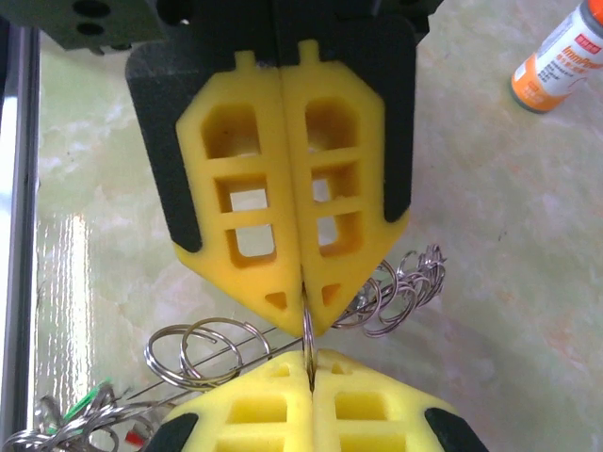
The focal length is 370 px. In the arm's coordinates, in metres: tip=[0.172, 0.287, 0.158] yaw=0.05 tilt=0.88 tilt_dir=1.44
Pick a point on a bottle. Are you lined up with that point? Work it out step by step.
Bottle: at (570, 54)
Going straight down, the gripper lands at: (261, 383)
Offset right in the image ≈ 0.243 m
Offset up in the image ≈ 0.246 m
Image right, in the arm's axes = (cos(yaw), sin(yaw)) = (cos(0.05), sin(0.05)) = (0.999, 0.050)
Image up, in the arm's axes = (-sin(yaw), cos(yaw)) = (-0.050, 0.999)
Move = offset right × image right + offset up × image up = 0.243 × (0.999, 0.050) + 0.246 × (-0.050, 0.999) = (0.230, 0.258) m
Goal = tip + move = (0.172, 0.287) + (0.230, 0.258) = (0.402, 0.545) m
Length of the move = √(0.230² + 0.258²) = 0.346 m
Lined up (within 0.02 m)? 0.346 ≥ 0.02, so no
